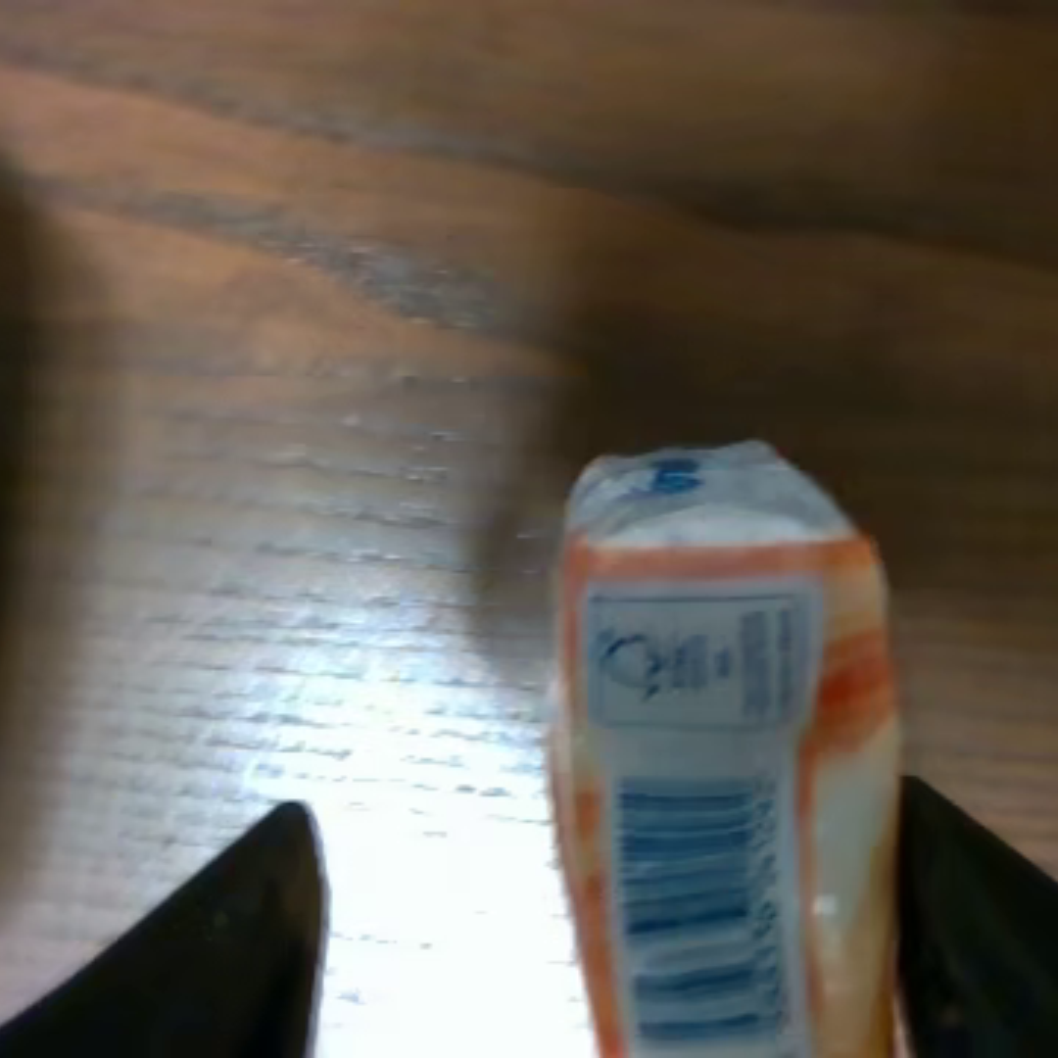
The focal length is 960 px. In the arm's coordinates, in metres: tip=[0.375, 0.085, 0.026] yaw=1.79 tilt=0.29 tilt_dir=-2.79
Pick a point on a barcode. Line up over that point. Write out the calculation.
Barcode: pixel (700, 909)
Where the gripper would land: (577, 875)
Error right in the picture ≈ 0.011 m
Error up in the picture ≈ 0.008 m, ignoring height (the point only appears below the landing spot because of the viewpoint)
Picture right, in the arm's axes = (cos(yaw), sin(yaw)) = (cos(1.79), sin(1.79)) = (-0.217, 0.976)
Picture up, in the arm's axes = (-sin(yaw), cos(yaw)) = (-0.976, -0.217)
Move = error right × picture right + error up × picture up = 0.011 × (-0.217, 0.976) + 0.008 × (-0.976, -0.217) = (-0.010, 0.009) m
Target = tip + move = (0.375, 0.085) + (-0.010, 0.009) = (0.365, 0.094) m
Distance to move = √((-0.010)² + 0.009²) = 0.013 m
Lined up to begin with (within 0.02 m)? 0.013 < 0.02, so yes
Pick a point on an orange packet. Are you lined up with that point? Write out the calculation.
Orange packet: pixel (727, 715)
Where the gripper would land: (577, 875)
Error right in the picture ≈ 0.012 m
Error up in the picture ≈ 0.024 m
Picture right, in the arm's axes = (cos(yaw), sin(yaw)) = (cos(1.79), sin(1.79)) = (-0.217, 0.976)
Picture up, in the arm's axes = (-sin(yaw), cos(yaw)) = (-0.976, -0.217)
Move = error right × picture right + error up × picture up = 0.012 × (-0.217, 0.976) + 0.024 × (-0.976, -0.217) = (-0.026, 0.007) m
Target = tip + move = (0.375, 0.085) + (-0.026, 0.007) = (0.349, 0.092) m
Distance to move = √((-0.026)² + 0.007²) = 0.027 m
Lined up (within 0.02 m)? 0.027 ≥ 0.02, so no
